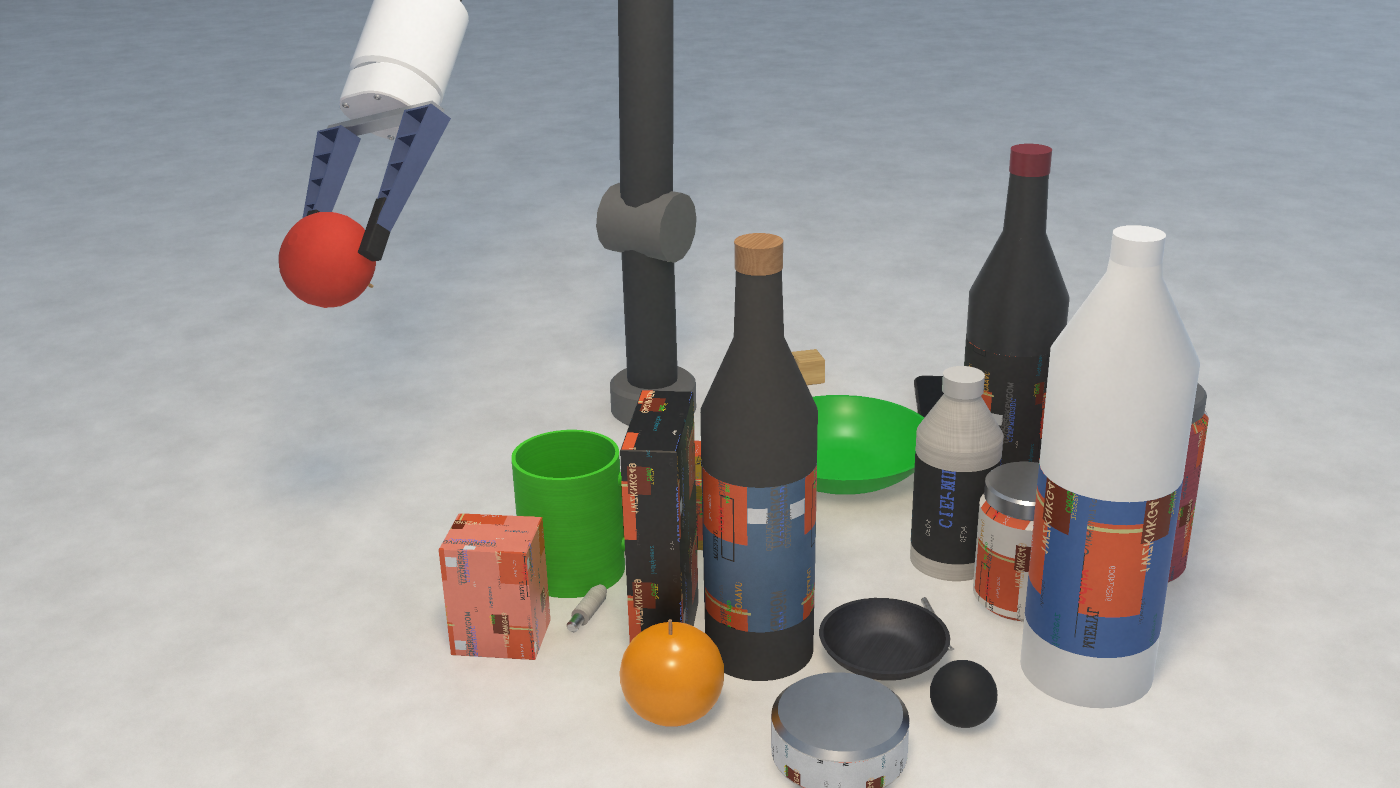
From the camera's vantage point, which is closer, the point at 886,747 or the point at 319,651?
the point at 886,747

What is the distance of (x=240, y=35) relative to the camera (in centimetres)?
312.1

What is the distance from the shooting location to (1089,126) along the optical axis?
224.2 cm

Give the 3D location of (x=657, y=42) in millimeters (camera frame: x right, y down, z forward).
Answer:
(-36, -295, 1150)

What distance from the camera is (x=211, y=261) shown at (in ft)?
5.667

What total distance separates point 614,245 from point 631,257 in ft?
0.063

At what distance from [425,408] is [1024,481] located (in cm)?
61.3

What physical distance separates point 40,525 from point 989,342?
78.9 centimetres

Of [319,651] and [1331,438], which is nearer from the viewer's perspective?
[319,651]

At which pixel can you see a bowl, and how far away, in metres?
(884,638), 0.966 metres

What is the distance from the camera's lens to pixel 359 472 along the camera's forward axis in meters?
1.213

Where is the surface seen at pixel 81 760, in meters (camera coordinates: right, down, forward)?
(-0.393, 0.233, 0.871)

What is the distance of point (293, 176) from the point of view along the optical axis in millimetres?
2068

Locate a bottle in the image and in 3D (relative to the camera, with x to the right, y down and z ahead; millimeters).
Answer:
(1109, 483), at (247, 54, 829)

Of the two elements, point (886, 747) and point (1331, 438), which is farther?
point (1331, 438)

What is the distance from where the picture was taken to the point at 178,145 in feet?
7.372

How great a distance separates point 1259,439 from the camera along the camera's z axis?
4.054 feet

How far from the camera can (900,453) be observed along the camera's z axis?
1203 mm

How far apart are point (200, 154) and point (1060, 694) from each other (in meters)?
1.753
